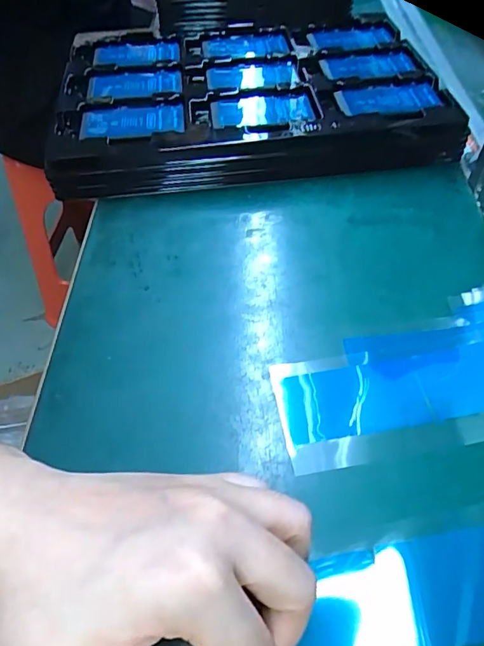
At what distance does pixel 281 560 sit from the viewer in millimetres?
170

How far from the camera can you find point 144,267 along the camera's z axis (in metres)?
0.319

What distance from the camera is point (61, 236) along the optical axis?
49.80 inches

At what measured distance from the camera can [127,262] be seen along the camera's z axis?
1.044 ft

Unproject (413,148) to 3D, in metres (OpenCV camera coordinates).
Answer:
(0.139, -0.142, 0.369)

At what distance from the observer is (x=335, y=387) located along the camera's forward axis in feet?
0.857

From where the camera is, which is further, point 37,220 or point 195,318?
point 37,220

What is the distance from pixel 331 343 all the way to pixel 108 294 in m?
0.151

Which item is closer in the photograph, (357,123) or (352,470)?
(352,470)

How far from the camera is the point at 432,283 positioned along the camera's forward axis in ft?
0.983

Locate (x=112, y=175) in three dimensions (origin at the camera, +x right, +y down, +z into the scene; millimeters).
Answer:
(-100, -114, 351)

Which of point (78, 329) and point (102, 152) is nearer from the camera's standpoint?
point (78, 329)

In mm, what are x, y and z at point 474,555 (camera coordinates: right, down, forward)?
(95, 95, 186)

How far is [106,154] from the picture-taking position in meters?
0.347

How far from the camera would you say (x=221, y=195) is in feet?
1.194

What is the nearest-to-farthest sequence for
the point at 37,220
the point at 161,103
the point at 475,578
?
the point at 475,578, the point at 161,103, the point at 37,220

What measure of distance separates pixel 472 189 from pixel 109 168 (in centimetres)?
28.3

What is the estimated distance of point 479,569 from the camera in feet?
0.607

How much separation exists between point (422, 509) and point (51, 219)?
4.046ft

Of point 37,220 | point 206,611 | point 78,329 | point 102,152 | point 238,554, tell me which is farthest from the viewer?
point 37,220

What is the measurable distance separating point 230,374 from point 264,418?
33 millimetres

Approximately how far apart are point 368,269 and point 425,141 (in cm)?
13.9

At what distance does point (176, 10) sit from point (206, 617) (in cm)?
56.9
